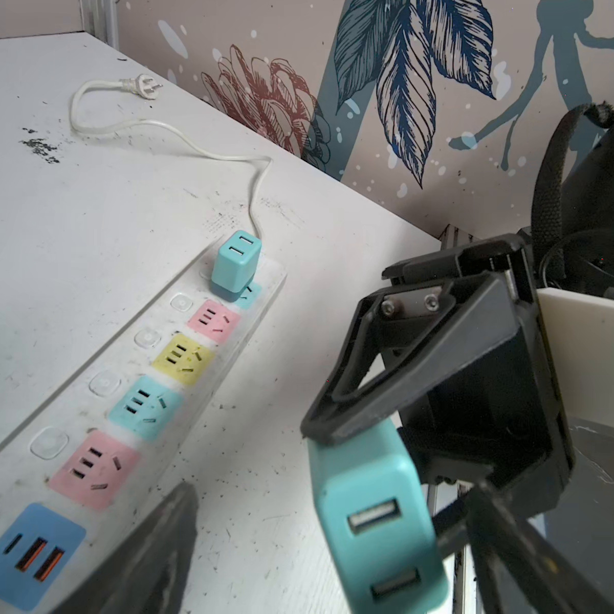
(1) Should someone push the power strip rightward, as the camera sees it, to bring it within the gripper's reach?
Solution: yes
(2) Claim one: the teal plug sits left of the power strip. Claim two: the teal plug sits right of the power strip. Which claim is false, the second claim or the first claim?
Solution: the first claim
(3) If you ran a tape measure from the lens to each object, which of the power strip or the teal plug would give the smaller reading?
Solution: the teal plug
